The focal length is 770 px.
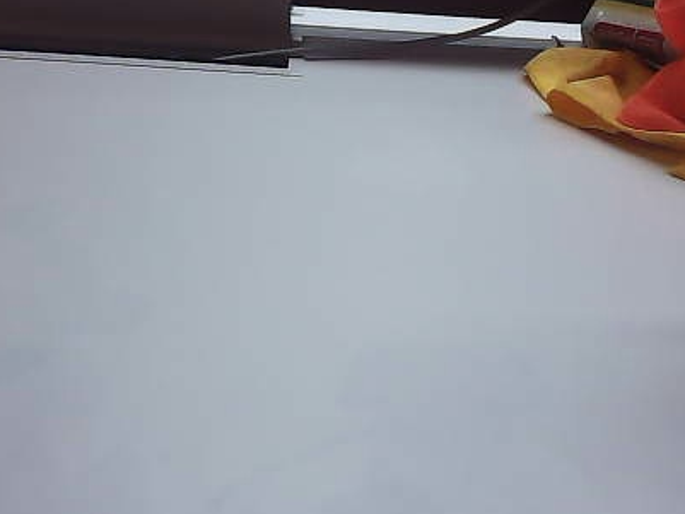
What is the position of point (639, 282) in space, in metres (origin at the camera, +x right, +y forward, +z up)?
(0.161, 0.416, -0.014)

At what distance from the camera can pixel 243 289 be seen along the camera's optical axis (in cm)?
38.6

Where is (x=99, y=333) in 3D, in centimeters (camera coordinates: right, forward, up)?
(-10.8, 35.0, -3.4)

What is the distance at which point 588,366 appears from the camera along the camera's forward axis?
13.90 inches

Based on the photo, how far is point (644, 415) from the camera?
12.85 inches

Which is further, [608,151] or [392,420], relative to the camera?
[608,151]

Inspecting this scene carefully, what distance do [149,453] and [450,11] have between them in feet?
2.00

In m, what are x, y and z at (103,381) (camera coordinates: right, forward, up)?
(-0.099, 0.327, -0.052)

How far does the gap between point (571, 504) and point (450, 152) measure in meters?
0.31

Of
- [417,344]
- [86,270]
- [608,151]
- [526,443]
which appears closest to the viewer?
[526,443]

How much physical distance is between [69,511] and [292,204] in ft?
0.79

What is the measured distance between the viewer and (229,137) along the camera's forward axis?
54.8 cm

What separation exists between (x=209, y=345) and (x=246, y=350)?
0.02m

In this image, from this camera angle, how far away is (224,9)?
739mm

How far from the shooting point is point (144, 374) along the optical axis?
329 millimetres

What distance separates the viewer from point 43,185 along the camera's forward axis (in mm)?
472

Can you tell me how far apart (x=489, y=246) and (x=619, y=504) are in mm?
185

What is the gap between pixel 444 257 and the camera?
428 millimetres

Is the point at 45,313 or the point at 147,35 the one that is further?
the point at 147,35

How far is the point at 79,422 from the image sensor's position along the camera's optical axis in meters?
0.31

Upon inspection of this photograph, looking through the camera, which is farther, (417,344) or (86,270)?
(86,270)

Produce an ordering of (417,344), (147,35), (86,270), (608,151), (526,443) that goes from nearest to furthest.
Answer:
(526,443), (417,344), (86,270), (608,151), (147,35)

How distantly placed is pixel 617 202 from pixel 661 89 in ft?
0.49
